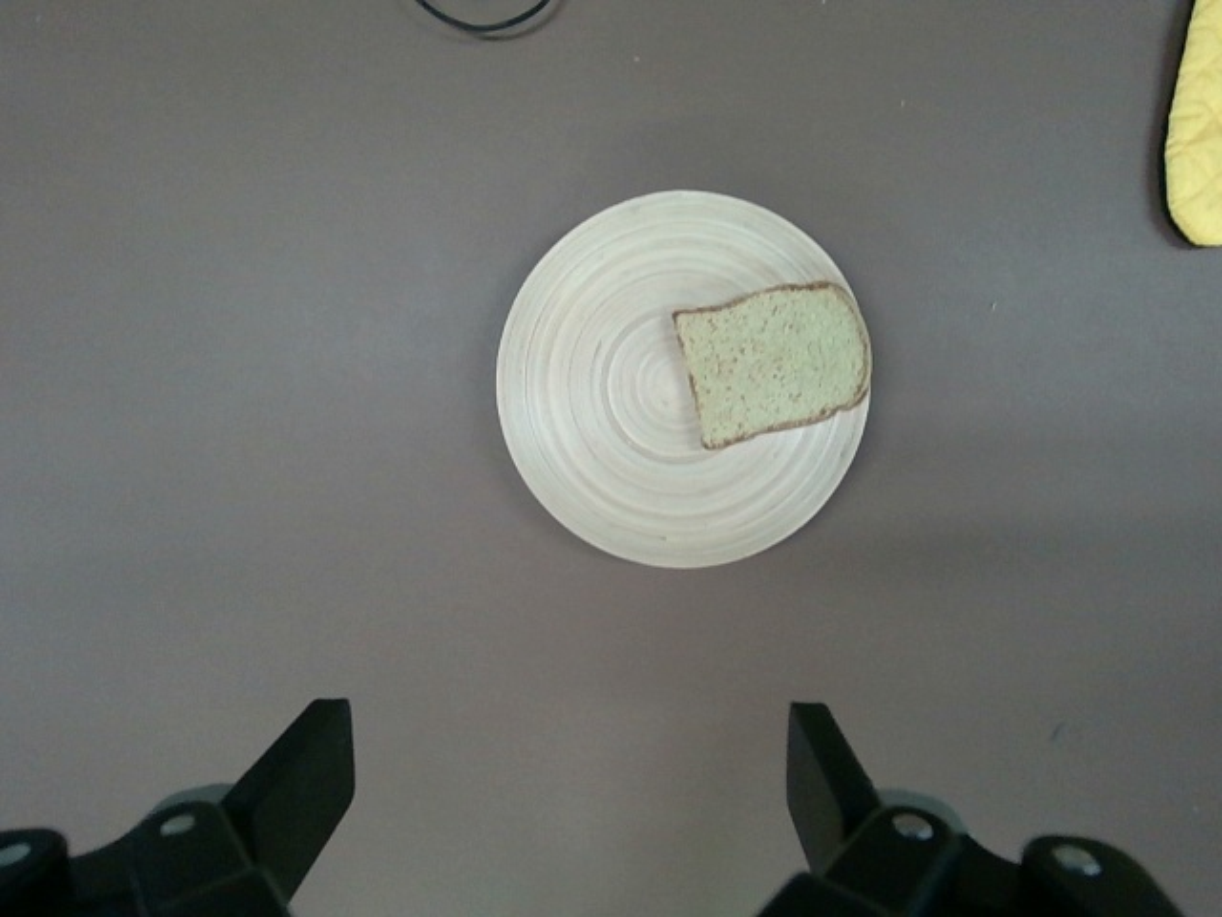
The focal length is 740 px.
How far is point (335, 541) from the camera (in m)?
0.677
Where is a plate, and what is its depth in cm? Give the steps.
Position in the image: (596, 405)
Endpoints: (644, 197), (713, 563)
Size in pixels = √((713 − 644)² + (563 − 197)²) = 372 px
Physical size ≈ 30.7 cm
Depth = focal length × physical size / size in pixels = 740 × 30.7 / 372 = 61.1 cm
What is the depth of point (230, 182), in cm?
64.3
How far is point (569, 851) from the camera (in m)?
0.699
